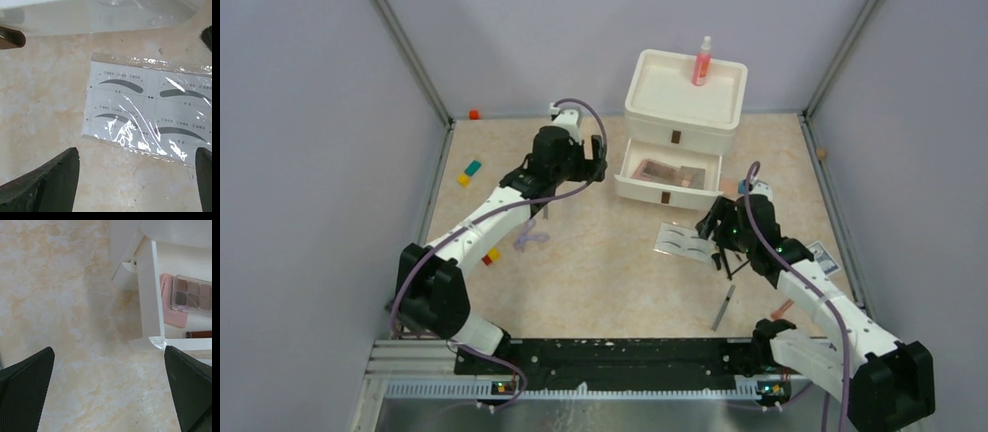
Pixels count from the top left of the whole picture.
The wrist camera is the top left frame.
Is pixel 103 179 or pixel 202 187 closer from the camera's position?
pixel 202 187

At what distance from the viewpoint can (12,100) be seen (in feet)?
1.200

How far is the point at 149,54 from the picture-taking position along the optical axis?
0.851ft

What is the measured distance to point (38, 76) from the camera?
339mm

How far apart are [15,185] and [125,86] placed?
19.2cm

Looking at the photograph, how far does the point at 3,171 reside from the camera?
382 mm

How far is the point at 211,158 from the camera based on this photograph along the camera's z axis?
11.6 centimetres

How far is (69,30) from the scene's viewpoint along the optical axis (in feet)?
0.652

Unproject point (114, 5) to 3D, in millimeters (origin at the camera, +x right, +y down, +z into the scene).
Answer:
(5, -49, 132)

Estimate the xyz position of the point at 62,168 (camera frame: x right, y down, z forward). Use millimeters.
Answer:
(-18, 27, 118)

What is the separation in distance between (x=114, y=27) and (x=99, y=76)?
4.39 inches

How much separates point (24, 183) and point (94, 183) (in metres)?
0.214

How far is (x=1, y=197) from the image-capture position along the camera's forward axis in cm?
8.3

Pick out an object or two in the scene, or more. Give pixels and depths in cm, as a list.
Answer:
- white eyebrow card [157,111]: 25.6 cm

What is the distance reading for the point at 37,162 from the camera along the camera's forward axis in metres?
0.347

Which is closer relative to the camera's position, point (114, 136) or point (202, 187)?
point (202, 187)

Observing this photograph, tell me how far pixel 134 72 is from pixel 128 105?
0.108 ft

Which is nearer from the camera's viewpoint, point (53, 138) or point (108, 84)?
point (108, 84)
